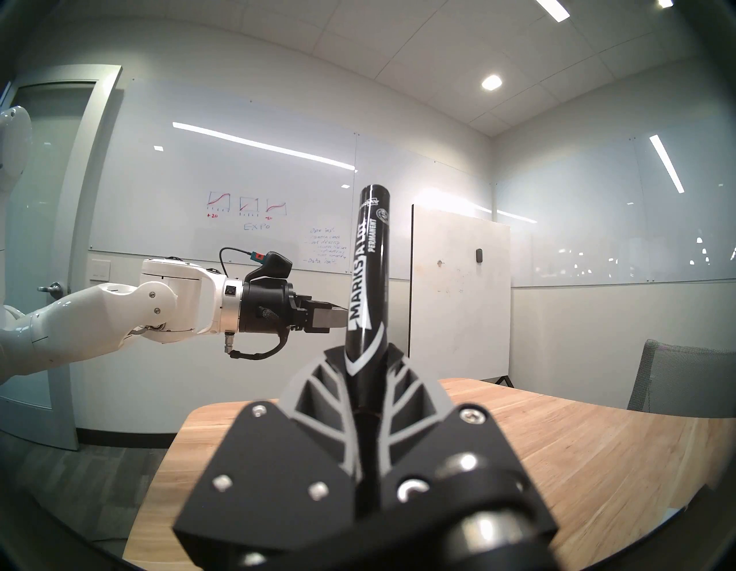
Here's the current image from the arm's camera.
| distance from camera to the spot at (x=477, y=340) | 247 cm |
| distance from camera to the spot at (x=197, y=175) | 174 cm |
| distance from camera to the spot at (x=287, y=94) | 204 cm |
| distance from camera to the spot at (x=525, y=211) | 275 cm |
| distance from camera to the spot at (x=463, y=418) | 7 cm |
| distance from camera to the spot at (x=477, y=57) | 203 cm |
